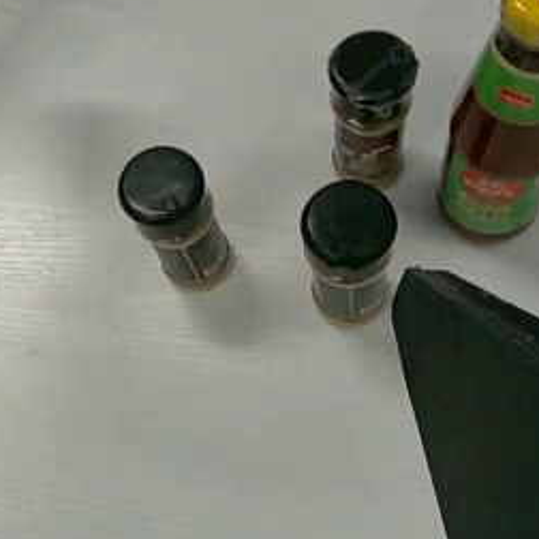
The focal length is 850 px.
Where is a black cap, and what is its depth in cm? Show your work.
Position in the image: (345, 219)
Endpoints: (302, 225), (396, 225)
Apparent size = 396 − 302 = 94 px
Real size ≈ 4.0 cm
Distance = focal length × real size ÷ apparent size = 850 × 4.0 ÷ 94 = 36.2 cm
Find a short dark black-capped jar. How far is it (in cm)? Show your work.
Position in the image: (165, 197)
Endpoints: (140, 232), (212, 206)
Apparent size = √((212 − 140)² + (232 − 206)²) = 77 px
Real size ≈ 3.6 cm
Distance = focal length × real size ÷ apparent size = 850 × 3.6 ÷ 77 = 39.7 cm
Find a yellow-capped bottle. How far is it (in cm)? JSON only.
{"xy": [516, 105], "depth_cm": 33.6}
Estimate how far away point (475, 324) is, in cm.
11.2
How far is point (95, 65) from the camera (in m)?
0.553
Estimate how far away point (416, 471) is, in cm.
40.9
